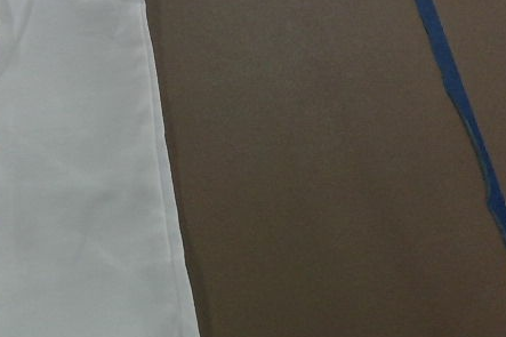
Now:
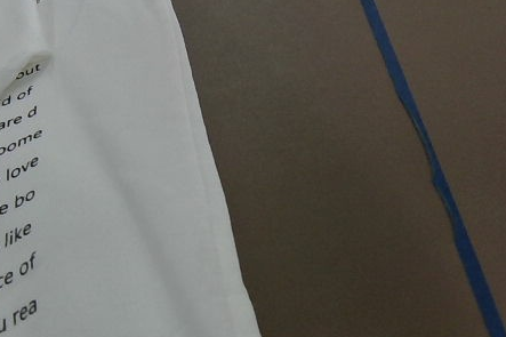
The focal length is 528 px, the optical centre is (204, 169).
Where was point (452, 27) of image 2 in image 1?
out of view
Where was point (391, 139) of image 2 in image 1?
[435, 146]
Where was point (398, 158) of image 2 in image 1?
[443, 170]
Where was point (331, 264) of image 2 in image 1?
[351, 304]
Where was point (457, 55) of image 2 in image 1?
out of view
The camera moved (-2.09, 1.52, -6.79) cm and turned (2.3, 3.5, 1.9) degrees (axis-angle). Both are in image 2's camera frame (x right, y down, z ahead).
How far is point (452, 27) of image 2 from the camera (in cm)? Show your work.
Match in image 1: out of view, so can't triangulate
Estimated depth ≈ 38.1 cm
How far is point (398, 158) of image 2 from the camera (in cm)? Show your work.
Match in image 1: (443, 170)
Lens distortion: small
Corrected for the turn = (443, 170) rotated by (-2.3, -3.5, -1.9) degrees = (406, 184)
Disparity in y = 184 − 158 = 26 px
Pixels from centre = 184 − 169 = 15 px
Depth = (focal length × move down − pixels from centre × move ahead) ÷ disparity = (528 × 1.52 − 15 × (-6.79)) ÷ 26 = (802.56 − (-101.85)) ÷ 26 = 904.41 ÷ 26 = 34.8 cm
